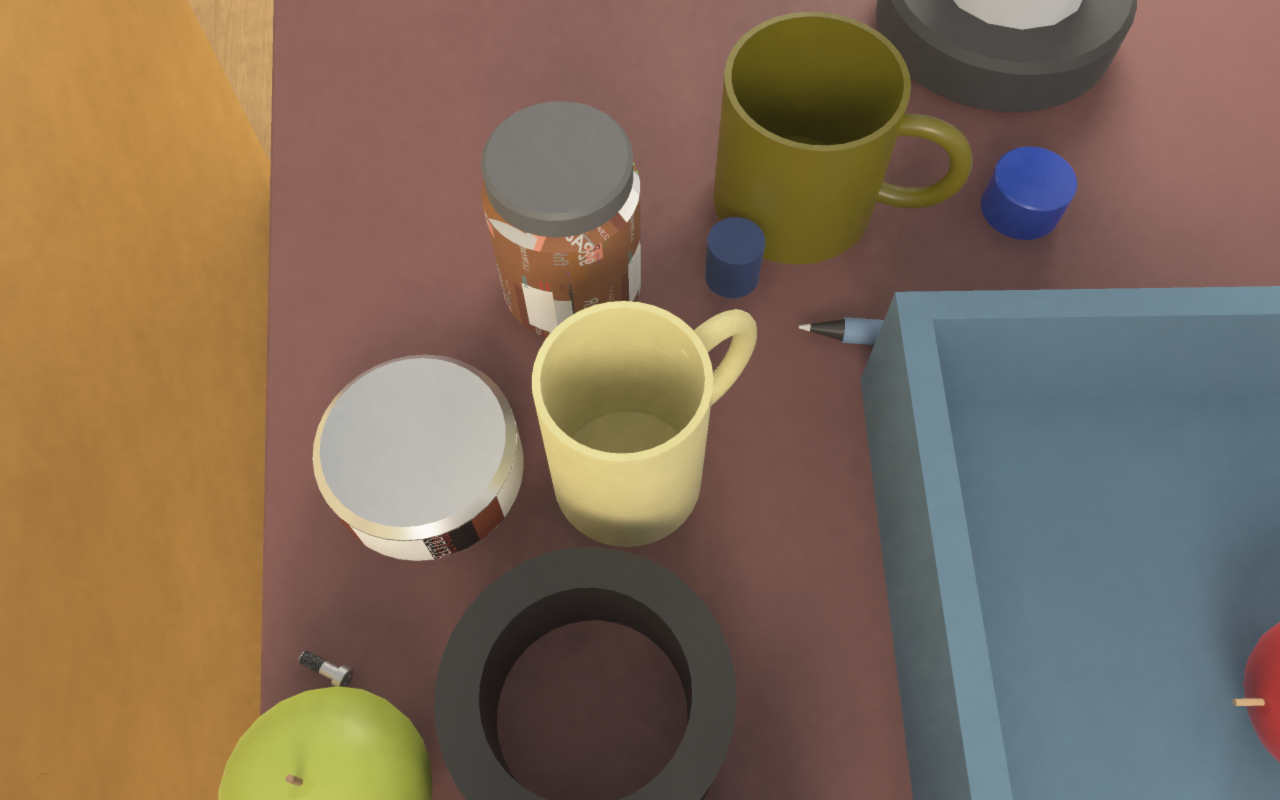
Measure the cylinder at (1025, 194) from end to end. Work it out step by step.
Real size ~ 4.5 cm
Opposite edges: (1003, 233), (1051, 152)
Size in pixels = sqrt((1051 - 1003)**2 + (233 - 152)**2) = 94 px
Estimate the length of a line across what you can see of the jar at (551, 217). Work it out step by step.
Real size ~ 6.4 cm
Opposite edges: (489, 232), (639, 197)
Size in pixels = sqrt((639 - 489)**2 + (232 - 197)**2) = 154 px
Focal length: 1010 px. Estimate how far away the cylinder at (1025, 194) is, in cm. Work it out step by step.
Depth = focal length * real size / size in pixels = 1010 * 4.5 / 94 = 48.4 cm
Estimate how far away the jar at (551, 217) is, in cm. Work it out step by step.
Depth = focal length * real size / size in pixels = 1010 * 6.4 / 154 = 42.0 cm
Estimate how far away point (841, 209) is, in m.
0.46
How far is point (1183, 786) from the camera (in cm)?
38.7
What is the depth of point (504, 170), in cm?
40.5
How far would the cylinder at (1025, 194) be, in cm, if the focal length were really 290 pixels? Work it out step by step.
Depth = focal length * real size / size in pixels = 290 * 4.5 / 94 = 13.9 cm
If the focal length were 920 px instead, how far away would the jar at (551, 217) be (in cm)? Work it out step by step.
Depth = focal length * real size / size in pixels = 920 * 6.4 / 154 = 38.2 cm
